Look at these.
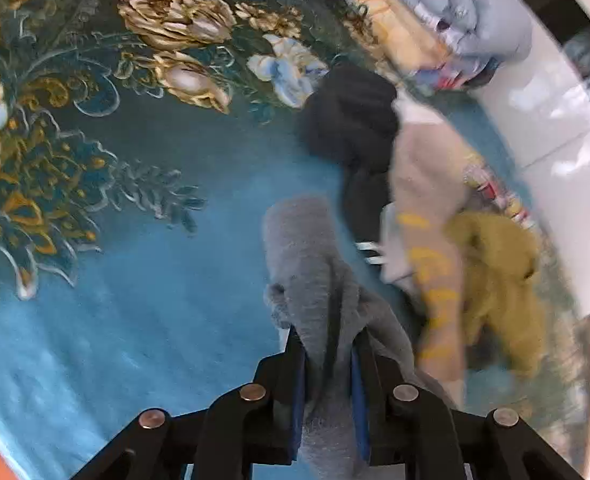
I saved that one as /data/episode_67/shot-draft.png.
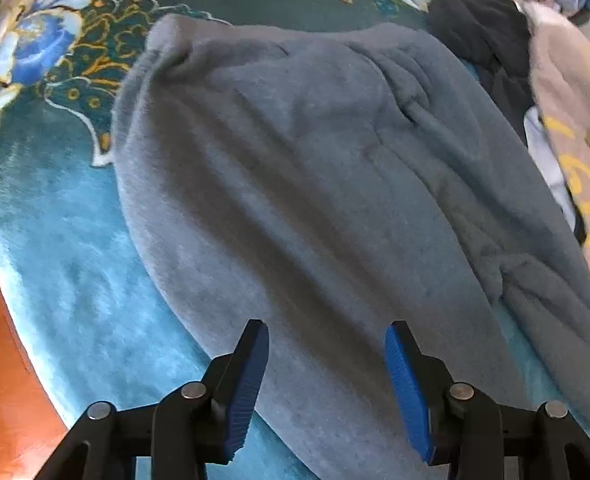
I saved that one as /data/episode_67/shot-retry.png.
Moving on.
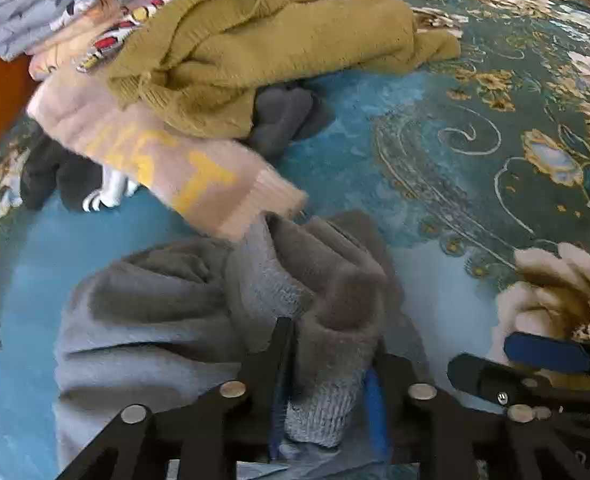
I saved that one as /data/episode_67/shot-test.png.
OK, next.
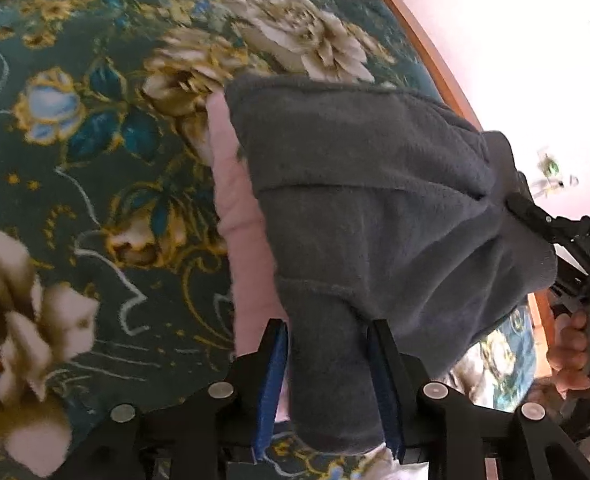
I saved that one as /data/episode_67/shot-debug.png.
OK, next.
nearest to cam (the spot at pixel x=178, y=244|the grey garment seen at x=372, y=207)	The grey garment seen at x=372, y=207
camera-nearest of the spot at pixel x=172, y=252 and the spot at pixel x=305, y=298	The spot at pixel x=305, y=298
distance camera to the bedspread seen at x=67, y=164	19.9 cm
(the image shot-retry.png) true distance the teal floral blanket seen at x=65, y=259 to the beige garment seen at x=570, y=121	50.7 cm
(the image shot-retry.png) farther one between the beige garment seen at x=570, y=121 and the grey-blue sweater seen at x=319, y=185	The beige garment
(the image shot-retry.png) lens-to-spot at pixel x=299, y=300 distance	15.6 cm
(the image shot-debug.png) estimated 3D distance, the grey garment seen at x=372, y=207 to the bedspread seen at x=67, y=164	21.7 cm
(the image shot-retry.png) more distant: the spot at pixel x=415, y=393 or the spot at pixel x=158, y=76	The spot at pixel x=158, y=76
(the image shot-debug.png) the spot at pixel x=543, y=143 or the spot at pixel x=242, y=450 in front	The spot at pixel x=242, y=450
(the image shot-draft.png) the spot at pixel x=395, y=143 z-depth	43.5 cm
